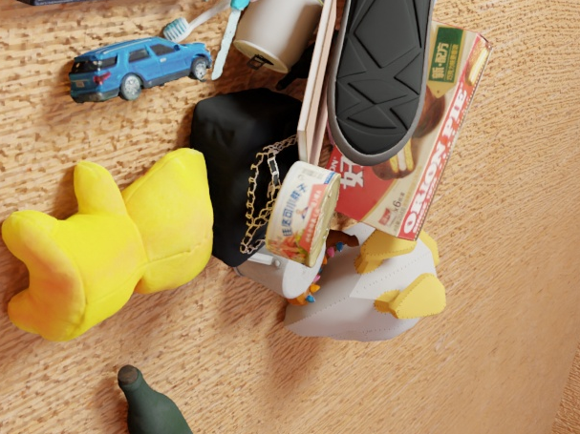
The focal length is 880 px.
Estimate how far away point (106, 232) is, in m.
0.670
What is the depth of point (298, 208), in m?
0.744
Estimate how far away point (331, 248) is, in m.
0.960
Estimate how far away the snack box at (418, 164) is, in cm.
96.6
